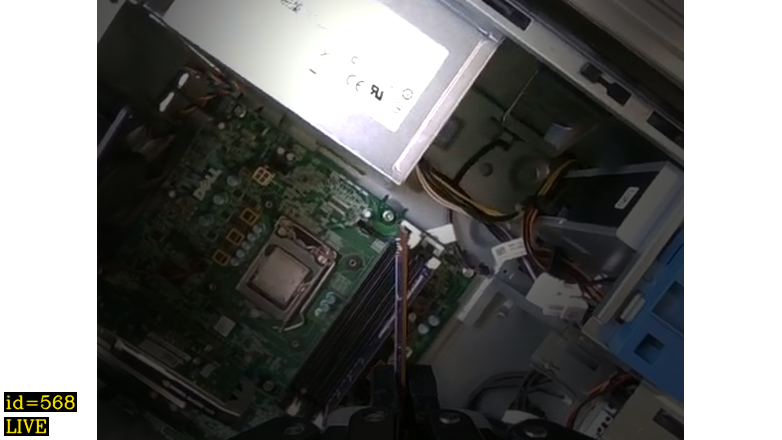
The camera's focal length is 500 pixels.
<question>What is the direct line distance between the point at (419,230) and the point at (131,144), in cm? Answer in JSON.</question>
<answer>{"answer_cm": 20}</answer>
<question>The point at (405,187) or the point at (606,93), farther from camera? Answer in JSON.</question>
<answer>{"answer": "point at (405,187)"}</answer>
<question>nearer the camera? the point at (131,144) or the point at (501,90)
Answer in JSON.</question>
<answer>{"answer": "point at (131,144)"}</answer>
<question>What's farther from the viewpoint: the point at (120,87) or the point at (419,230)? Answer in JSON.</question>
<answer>{"answer": "point at (419,230)"}</answer>
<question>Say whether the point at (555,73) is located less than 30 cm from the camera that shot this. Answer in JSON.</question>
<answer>{"answer": true}</answer>
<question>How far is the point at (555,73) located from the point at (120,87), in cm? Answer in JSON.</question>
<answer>{"answer_cm": 21}</answer>
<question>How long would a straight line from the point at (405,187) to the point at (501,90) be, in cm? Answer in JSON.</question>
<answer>{"answer_cm": 10}</answer>
